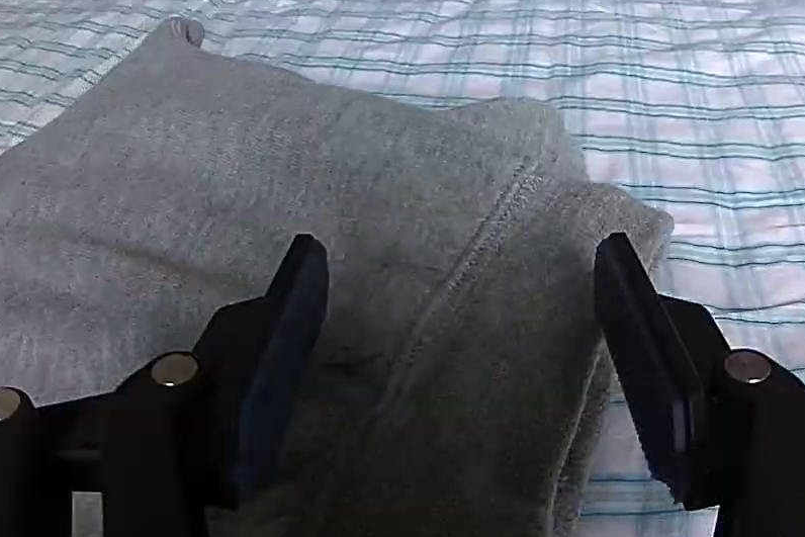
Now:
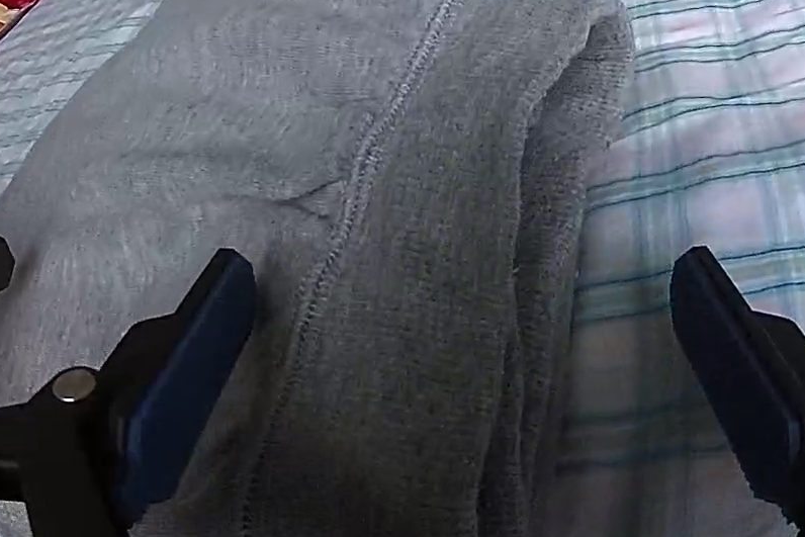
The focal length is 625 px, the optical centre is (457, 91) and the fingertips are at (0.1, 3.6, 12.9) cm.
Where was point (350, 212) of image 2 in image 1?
[396, 388]
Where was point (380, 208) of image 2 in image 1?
[429, 391]
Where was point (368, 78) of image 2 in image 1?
[427, 246]
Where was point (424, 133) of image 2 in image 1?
[487, 323]
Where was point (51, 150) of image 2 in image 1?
[8, 182]
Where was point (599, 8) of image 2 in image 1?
[665, 232]
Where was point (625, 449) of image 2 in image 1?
out of view
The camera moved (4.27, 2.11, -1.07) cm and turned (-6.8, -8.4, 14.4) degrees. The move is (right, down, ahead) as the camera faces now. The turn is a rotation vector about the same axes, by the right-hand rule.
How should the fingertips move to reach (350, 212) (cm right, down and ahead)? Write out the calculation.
Same point in image 1: (396, 388)
Lens distortion: noticeable, but triangulation still works here
Without the rotation = (396, 388) rotated by (6.8, 8.4, -14.4) degrees = (551, 298)
Shift in x = 551 - 350 = 201 px
Pixels from centre = 551 - 457 = 94 px
Depth = (focal length * move right - pixels from centre * move ahead) / shift = (625 * 4.27 - 94 * (-1.07)) / 201 = (2668.75 - (-100.58)) / 201 = 2769.33 / 201 = 13.8 cm
Right of the camera = (x - centre x) * depth / focal length = (350 - 457) * 13.8 / 625 = -2.4 cm
Down from the camera = (y - centre y) * depth / focal length = (212 - 91) * 13.8 / 625 = 2.7 cm
From the fingertips = (right, down, depth) - fingertips = (-2.4, 2.7, 13.8) - (0.1, 3.6, 12.9) = (-2.5, -0.9, 0.9) cm
Between the fingers? maybe
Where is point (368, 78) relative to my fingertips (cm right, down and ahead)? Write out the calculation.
Same point in image 1: (427, 246)
Lens distortion: small
Without the rotation = (427, 246) rotated by (6.8, 8.4, -14.4) degrees = (547, 162)
Shift in x = 547 - 368 = 179 px
Pixels from centre = 547 - 457 = 90 px
Depth = (focal length * move right - pixels from centre * move ahead) / shift = (625 * 4.27 - 90 * (-1.07)) / 179 = (2668.75 - (-96.3)) / 179 = 2765.05 / 179 = 15.4 cm
Right of the camera = (x - centre x) * depth / focal length = (368 - 457) * 15.4 / 625 = -2.2 cm
Down from the camera = (y - centre y) * depth / focal length = (78 - 91) * 15.4 / 625 = -0.3 cm
From the fingertips = (right, down, depth) - fingertips = (-2.2, -0.3, 15.4) - (0.1, 3.6, 12.9) = (-2.3, -3.9, 2.5) cm
Between the fingers? no
